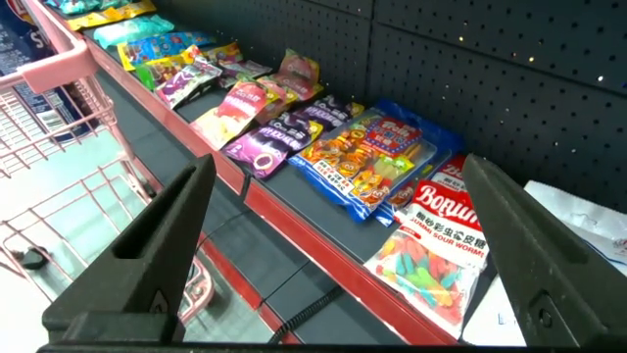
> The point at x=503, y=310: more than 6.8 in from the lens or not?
yep
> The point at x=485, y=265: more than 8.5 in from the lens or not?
yep
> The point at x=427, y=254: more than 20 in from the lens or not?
nope
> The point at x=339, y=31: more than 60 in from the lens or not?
nope
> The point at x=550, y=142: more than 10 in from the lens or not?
yep
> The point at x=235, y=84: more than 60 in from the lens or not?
nope
